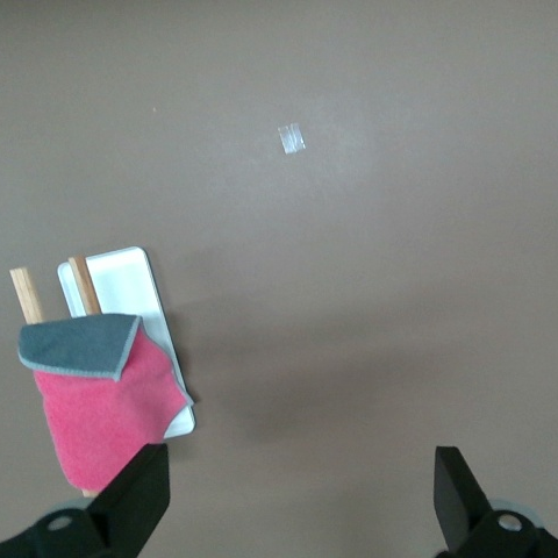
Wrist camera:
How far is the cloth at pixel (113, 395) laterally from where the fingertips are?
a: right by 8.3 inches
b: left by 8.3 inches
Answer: b
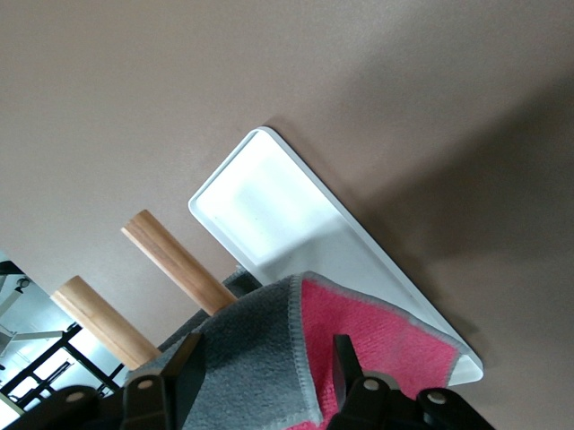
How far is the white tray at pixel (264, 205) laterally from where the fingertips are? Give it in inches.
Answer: Left by 0.3 inches.
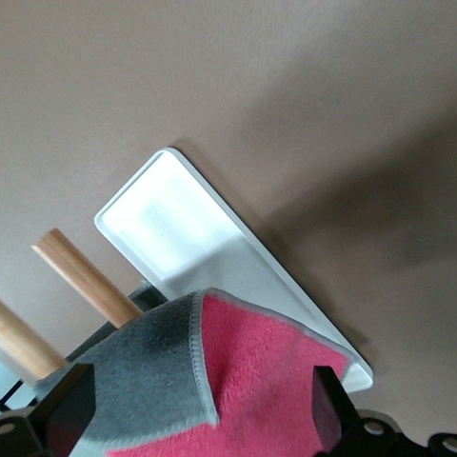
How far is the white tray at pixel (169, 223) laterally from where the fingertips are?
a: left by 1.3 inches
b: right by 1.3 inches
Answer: a
